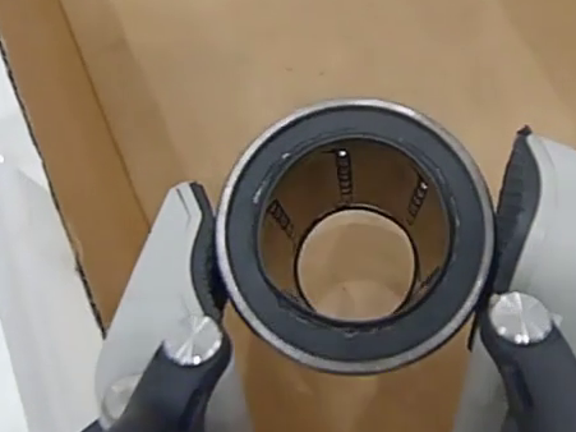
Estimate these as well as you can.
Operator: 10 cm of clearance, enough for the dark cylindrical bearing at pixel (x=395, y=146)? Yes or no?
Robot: yes
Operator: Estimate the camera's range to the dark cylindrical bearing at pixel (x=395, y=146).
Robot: 118 mm, roughly.
